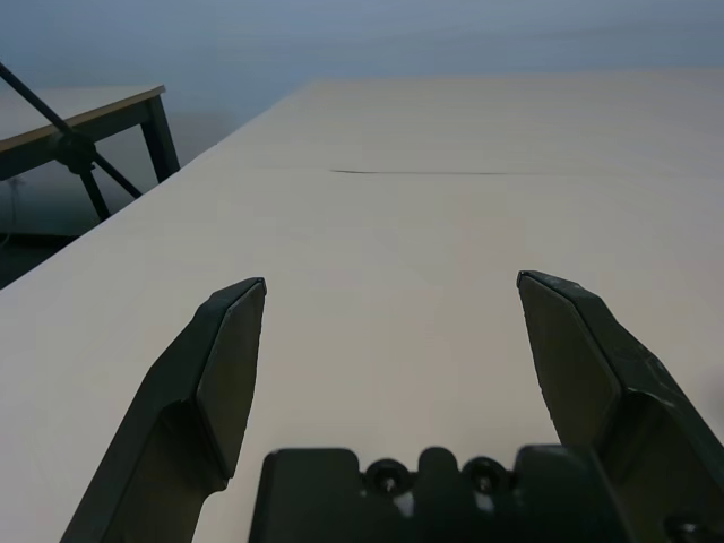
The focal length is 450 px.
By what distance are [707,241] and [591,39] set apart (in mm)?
803

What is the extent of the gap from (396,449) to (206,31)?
56.33 inches

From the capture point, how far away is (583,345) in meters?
0.088

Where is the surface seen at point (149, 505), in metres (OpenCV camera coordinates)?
(-0.032, 0.035, 0.067)

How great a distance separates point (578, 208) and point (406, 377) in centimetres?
24.3

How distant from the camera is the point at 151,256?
346 millimetres

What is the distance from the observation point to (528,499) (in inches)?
2.21

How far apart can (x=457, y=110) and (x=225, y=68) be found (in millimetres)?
928

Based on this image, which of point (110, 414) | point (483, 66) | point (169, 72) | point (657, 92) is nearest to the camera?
point (110, 414)

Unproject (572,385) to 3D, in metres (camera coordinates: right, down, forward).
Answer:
(0.043, 0.023, 0.091)

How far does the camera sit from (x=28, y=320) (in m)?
0.281

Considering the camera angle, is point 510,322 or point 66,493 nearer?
point 66,493

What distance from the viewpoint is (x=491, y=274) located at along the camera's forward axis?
0.296m

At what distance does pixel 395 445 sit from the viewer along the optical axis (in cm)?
18.8

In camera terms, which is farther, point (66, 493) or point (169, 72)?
point (169, 72)

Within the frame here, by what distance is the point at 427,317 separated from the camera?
26.1cm

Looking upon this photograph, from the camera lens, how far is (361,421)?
0.200m

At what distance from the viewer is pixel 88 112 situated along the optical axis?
36.24 inches

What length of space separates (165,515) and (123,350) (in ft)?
0.678

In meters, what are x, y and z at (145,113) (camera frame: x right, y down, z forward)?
(-0.530, -0.389, 1.089)

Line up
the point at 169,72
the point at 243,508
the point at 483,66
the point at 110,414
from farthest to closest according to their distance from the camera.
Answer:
the point at 169,72
the point at 483,66
the point at 110,414
the point at 243,508

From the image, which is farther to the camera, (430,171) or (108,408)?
(430,171)

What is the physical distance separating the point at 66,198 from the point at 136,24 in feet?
2.829
